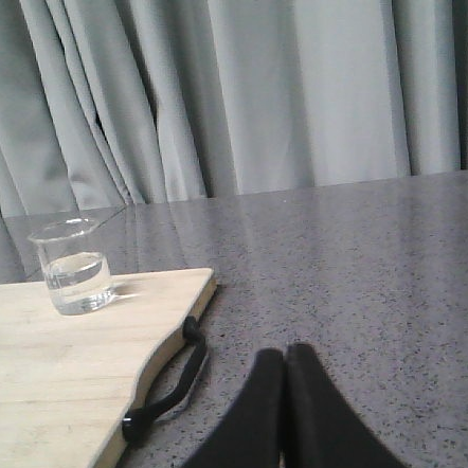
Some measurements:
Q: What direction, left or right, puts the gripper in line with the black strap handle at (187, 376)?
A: left
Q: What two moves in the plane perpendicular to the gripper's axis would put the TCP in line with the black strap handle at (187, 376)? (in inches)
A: 2.2 left and 4.0 down
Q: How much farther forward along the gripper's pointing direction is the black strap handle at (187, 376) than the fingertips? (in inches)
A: 5.8
